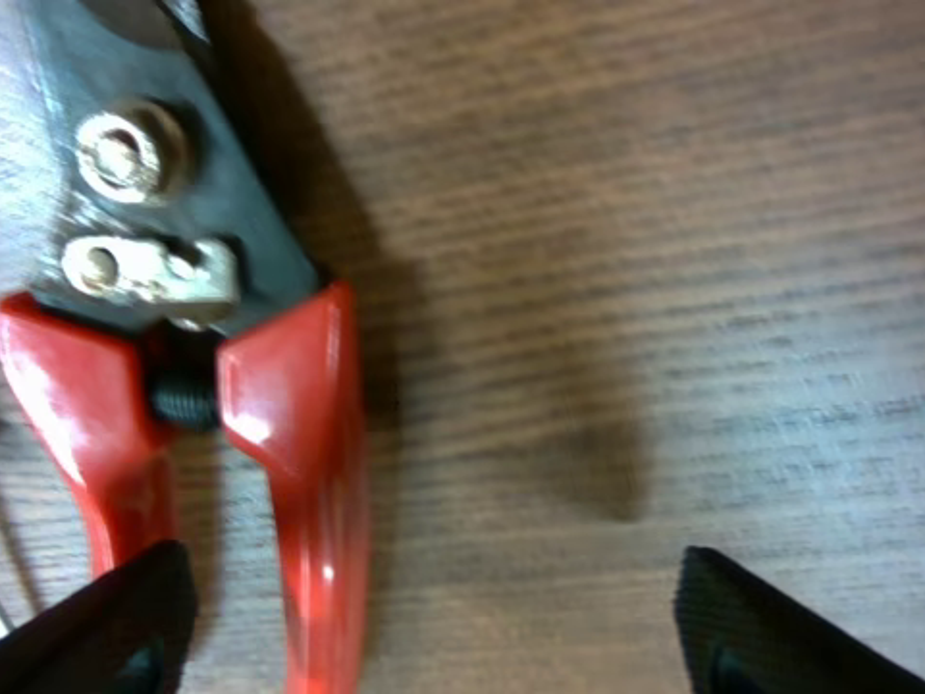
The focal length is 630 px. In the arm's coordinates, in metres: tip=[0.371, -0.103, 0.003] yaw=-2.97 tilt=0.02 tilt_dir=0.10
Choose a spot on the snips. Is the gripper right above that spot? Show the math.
Snips: at (241, 403)
Where the gripper would land: (437, 503)
Gap right in the picture ~ -0.027 m
Gap up in the picture ~ 0.027 m
Picture right, in the arm's axes = (cos(yaw), sin(yaw)) = (cos(-2.97), sin(-2.97)) = (-0.985, -0.171)
Picture up, in the arm's axes = (-sin(yaw), cos(yaw)) = (0.171, -0.985)
Move = gap right * picture right + gap up * picture up = -0.027 * (-0.985, -0.171) + 0.027 * (0.171, -0.985) = (0.031, -0.022) m
Target = tip + move = (0.371, -0.103) + (0.031, -0.022) = (0.402, -0.125) m
Distance to move = sqrt(0.031**2 + (-0.022)**2) = 0.038 m
Lined up (within 0.02 m)? 0.038 >= 0.02, so no
